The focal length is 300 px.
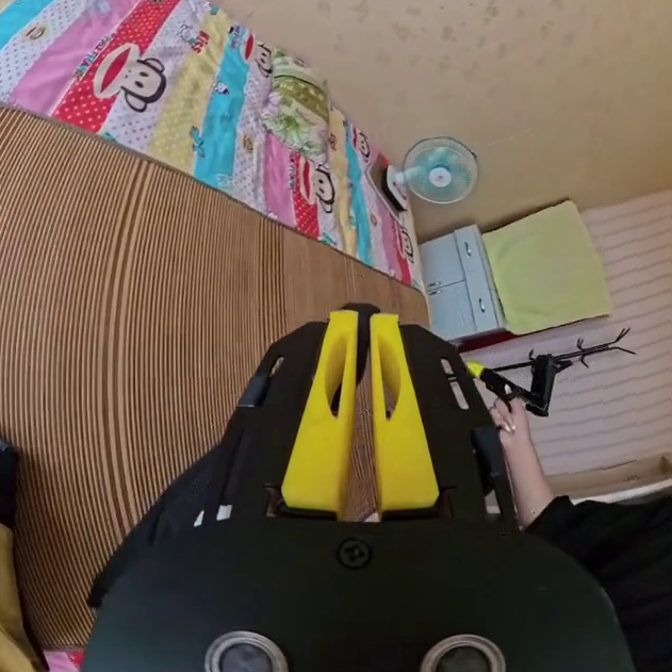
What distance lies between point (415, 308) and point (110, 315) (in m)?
1.174

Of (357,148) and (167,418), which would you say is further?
(357,148)

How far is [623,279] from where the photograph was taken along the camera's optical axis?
1.792 m

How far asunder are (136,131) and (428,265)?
7.488 feet

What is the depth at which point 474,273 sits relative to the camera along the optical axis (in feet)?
7.028

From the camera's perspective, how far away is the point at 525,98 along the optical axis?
100.0cm

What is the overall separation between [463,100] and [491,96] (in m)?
0.146

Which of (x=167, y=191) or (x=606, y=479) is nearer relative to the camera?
(x=167, y=191)

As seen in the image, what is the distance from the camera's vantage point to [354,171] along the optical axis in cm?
115.6

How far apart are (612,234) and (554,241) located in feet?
2.486

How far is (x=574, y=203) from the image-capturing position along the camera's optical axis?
1901 mm

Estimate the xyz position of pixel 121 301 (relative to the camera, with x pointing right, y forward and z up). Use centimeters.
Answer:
(-33.8, 40.7, 4.8)

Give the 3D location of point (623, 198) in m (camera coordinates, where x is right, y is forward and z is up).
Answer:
(2.591, 1.720, 1.234)

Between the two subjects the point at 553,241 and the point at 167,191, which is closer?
the point at 167,191

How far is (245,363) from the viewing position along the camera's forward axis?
58.5 centimetres

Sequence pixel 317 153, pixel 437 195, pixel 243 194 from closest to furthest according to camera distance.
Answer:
pixel 243 194 → pixel 317 153 → pixel 437 195

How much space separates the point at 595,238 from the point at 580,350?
1.082 metres

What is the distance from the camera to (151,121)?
0.460 m

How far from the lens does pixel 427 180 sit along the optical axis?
127.6 centimetres

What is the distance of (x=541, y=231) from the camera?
1.957 m

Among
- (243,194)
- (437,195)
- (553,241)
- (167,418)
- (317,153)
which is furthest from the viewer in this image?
(553,241)

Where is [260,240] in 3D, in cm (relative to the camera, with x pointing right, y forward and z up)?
(-18.4, 68.5, 22.5)

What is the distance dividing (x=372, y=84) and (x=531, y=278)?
6.025 ft
